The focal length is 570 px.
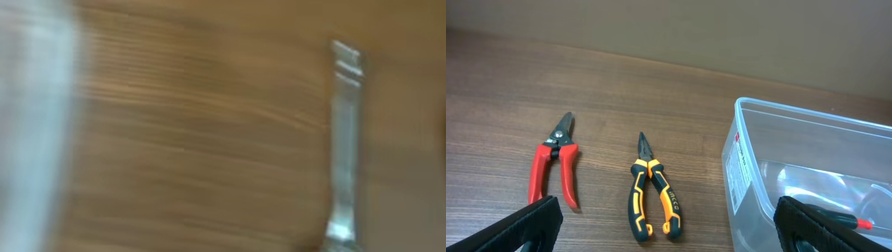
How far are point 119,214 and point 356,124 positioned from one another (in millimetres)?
151

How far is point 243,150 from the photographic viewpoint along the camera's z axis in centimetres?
34.1

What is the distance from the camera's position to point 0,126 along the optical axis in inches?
13.44

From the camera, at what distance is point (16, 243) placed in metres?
0.35

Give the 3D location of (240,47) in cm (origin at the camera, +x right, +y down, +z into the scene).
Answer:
(1.1, -4.7, 33.7)

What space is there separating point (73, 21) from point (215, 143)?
0.11m

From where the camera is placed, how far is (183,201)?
34.4cm

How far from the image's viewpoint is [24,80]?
339mm

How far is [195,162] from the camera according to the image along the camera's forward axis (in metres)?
0.34

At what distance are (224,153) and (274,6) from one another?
9.4 centimetres

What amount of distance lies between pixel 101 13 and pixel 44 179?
10.2 centimetres

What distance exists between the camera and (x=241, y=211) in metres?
0.34

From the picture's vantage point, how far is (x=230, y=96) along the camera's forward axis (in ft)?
1.11

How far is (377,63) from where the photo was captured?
33.6 centimetres

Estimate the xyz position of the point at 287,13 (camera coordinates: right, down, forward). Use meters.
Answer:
(0.039, -0.068, 0.334)

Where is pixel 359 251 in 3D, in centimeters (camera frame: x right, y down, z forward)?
(8.5, 7.7, 34.5)

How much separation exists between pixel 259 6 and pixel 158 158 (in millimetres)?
109

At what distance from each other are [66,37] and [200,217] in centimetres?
13.2
